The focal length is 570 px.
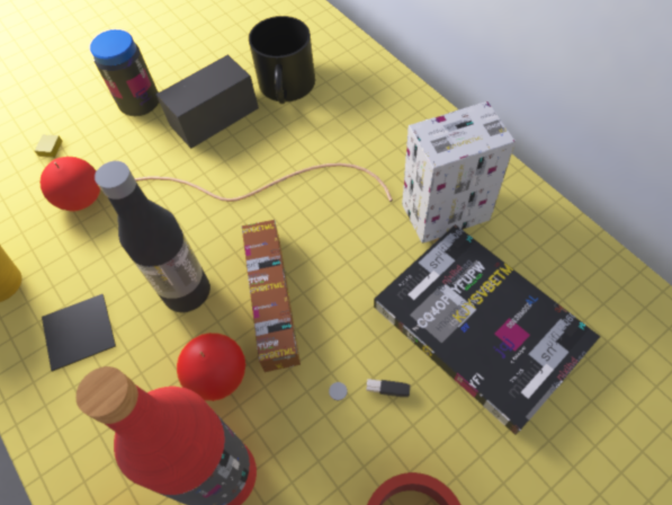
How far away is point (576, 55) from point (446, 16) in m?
0.249

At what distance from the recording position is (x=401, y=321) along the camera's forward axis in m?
0.648

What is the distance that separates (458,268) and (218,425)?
1.139 feet

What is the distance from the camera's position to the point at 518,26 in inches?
31.00

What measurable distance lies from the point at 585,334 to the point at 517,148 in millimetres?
407

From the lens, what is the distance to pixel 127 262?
736mm

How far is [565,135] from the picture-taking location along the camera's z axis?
0.828 meters

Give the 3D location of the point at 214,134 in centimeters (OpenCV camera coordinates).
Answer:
(-17.6, -17.1, 83.6)

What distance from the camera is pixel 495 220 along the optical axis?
737mm

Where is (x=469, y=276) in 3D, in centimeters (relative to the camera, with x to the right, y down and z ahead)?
(16.0, 2.9, 67.2)

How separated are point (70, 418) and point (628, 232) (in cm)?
78.3

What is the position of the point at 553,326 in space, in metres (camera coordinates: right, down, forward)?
(0.246, 0.084, 0.635)

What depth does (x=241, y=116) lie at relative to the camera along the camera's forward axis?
84.6 centimetres

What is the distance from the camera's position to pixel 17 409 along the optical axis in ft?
2.123

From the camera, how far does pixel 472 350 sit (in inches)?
24.66

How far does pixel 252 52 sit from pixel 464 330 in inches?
19.08

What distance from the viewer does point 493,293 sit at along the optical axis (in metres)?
0.659
